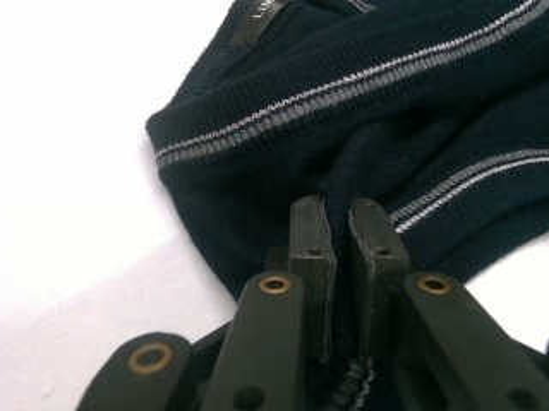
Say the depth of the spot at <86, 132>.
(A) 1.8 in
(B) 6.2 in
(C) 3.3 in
B
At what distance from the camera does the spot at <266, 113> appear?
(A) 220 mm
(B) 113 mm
B
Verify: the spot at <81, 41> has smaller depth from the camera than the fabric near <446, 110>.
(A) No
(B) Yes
A
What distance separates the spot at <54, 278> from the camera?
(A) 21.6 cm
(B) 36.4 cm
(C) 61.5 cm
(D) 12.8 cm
D
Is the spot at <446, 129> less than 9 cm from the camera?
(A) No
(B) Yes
A
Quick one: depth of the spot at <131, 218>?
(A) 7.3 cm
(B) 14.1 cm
B
